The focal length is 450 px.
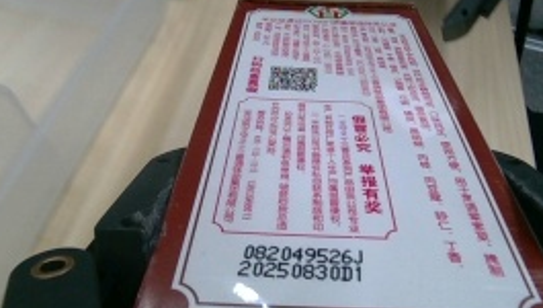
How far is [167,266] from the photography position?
62 mm

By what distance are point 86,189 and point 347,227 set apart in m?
0.159

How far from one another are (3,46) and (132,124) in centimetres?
8.8

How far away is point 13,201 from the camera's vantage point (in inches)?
5.76

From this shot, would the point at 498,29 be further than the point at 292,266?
Yes

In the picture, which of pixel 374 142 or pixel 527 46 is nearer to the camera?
pixel 374 142

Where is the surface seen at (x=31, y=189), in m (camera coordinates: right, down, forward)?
(-0.084, 0.013, 0.159)

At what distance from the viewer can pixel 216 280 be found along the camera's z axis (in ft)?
0.196

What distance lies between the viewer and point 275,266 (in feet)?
0.202

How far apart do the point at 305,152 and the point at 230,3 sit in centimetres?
22.4

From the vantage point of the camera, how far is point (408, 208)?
70mm

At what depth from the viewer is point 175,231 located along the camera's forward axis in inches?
2.61

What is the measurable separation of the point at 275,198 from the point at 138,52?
18.9 cm

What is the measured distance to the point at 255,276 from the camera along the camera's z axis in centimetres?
6.0

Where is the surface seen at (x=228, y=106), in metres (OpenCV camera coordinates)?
(-0.009, -0.010, 0.090)

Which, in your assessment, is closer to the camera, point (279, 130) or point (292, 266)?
point (292, 266)

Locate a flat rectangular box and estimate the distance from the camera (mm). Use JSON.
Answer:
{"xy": [341, 171], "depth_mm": 76}

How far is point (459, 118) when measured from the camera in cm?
8.8
